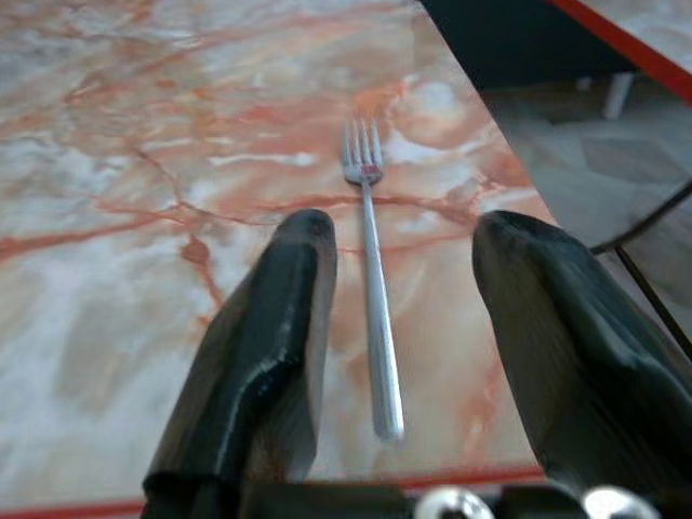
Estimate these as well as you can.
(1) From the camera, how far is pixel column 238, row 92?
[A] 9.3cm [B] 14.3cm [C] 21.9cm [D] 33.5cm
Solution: [D] 33.5cm
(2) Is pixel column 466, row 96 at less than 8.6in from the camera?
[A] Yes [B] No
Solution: [B] No
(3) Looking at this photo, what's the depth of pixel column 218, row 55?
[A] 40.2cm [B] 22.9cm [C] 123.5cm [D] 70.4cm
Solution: [A] 40.2cm
